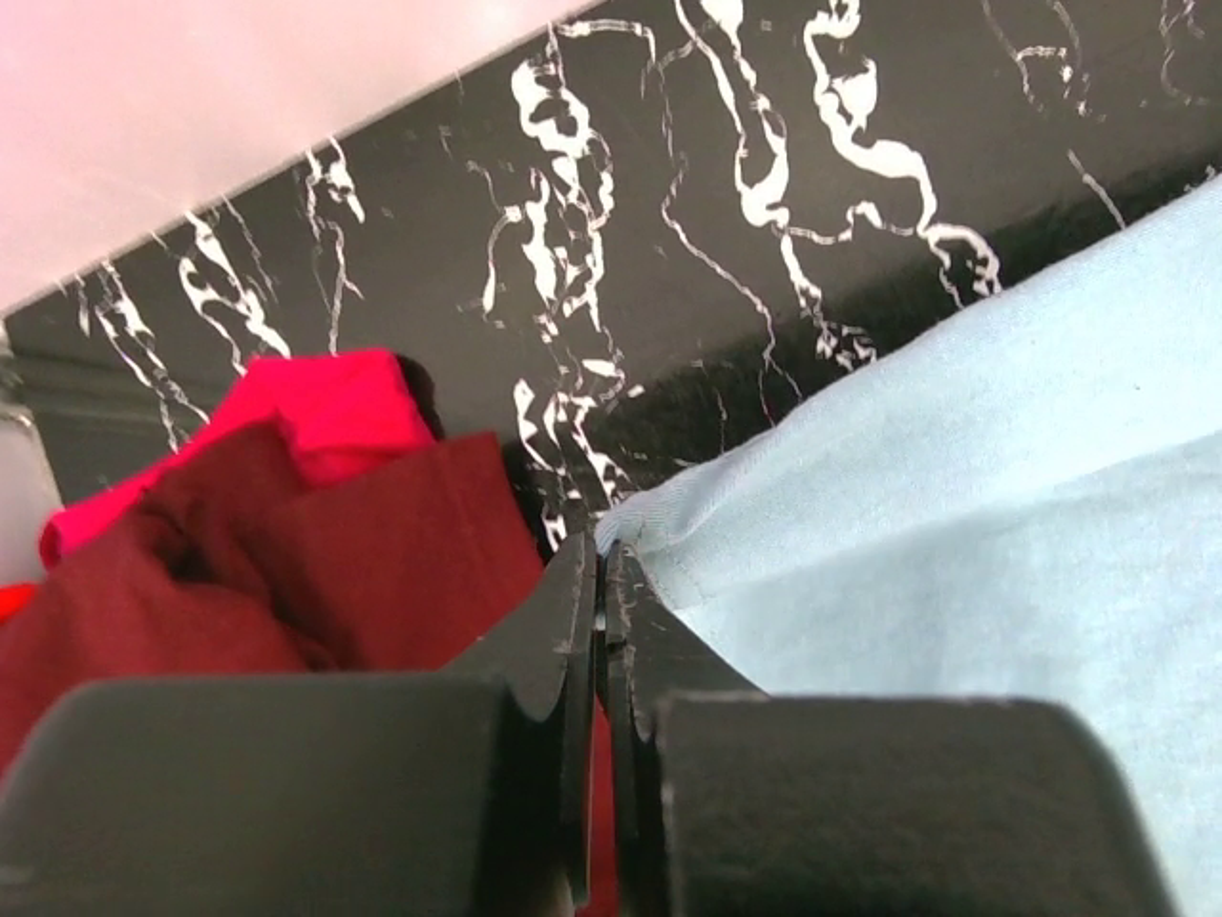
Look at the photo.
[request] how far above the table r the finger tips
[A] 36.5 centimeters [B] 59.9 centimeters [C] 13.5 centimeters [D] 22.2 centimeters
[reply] C
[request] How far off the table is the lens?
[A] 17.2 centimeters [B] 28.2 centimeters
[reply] B
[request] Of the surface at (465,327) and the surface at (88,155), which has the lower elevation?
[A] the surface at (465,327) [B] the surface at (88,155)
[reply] A
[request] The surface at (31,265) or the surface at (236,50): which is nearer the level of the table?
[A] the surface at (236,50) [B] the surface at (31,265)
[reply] B
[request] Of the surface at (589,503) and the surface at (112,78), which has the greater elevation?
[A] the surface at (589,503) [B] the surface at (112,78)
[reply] B
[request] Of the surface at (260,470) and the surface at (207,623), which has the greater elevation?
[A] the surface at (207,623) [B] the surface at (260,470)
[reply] A
